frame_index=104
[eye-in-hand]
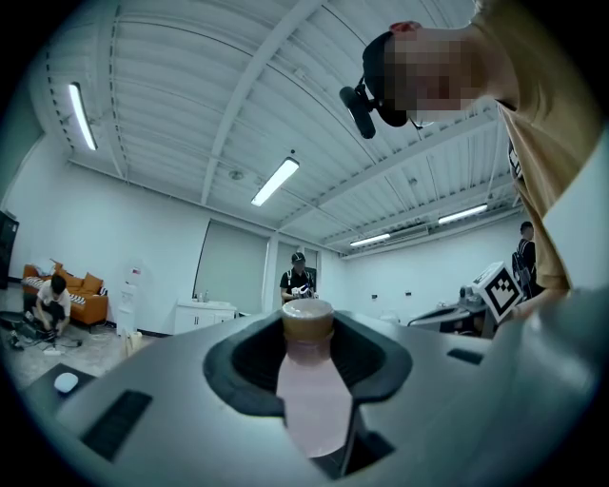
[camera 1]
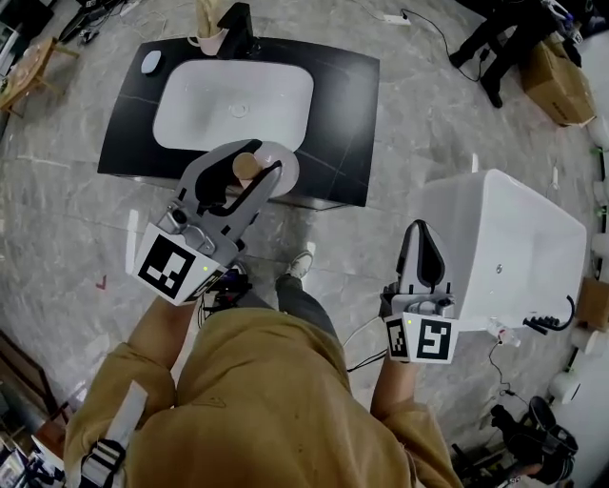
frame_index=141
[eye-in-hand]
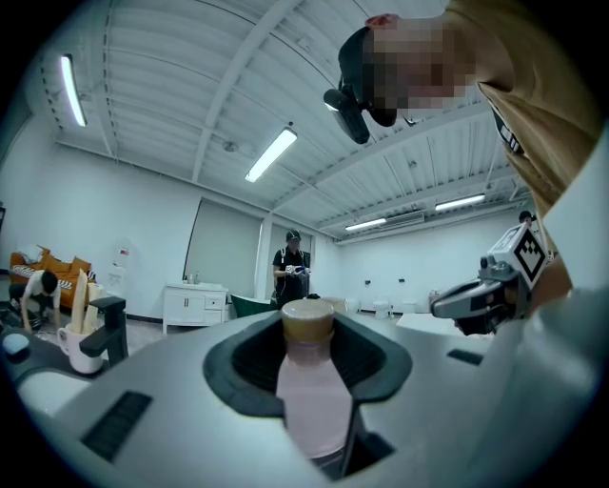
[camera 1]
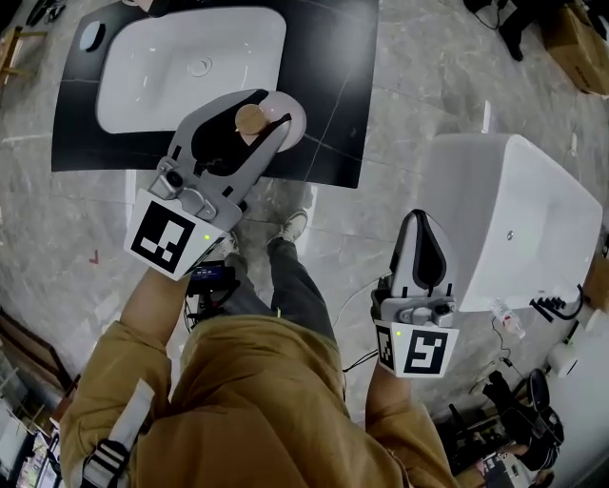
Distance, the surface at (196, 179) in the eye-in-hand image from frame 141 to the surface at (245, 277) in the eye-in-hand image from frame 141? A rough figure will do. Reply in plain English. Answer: The distance separating the surface at (196, 179) in the eye-in-hand image from frame 141 and the surface at (245, 277) in the eye-in-hand image from frame 141 is roughly 225 centimeters.
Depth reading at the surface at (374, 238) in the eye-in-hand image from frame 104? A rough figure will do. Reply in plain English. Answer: The z-distance from the camera to the surface at (374, 238) in the eye-in-hand image from frame 104 is 353 centimeters.
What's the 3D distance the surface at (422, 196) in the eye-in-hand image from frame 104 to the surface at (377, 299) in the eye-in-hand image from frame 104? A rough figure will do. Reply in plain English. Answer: The estimated distance from the surface at (377, 299) in the eye-in-hand image from frame 104 to the surface at (422, 196) in the eye-in-hand image from frame 104 is 337 centimeters.
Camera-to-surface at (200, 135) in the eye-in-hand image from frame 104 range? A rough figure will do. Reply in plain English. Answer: Judging by eye, the surface at (200, 135) in the eye-in-hand image from frame 104 is 135 centimeters from the camera.
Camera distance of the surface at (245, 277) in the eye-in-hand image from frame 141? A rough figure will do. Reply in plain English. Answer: The camera's distance to the surface at (245, 277) in the eye-in-hand image from frame 141 comes out to 304 centimeters.
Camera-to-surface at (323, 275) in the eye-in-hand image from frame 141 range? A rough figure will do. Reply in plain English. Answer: The estimated depth of the surface at (323, 275) in the eye-in-hand image from frame 141 from the camera is 454 centimeters.
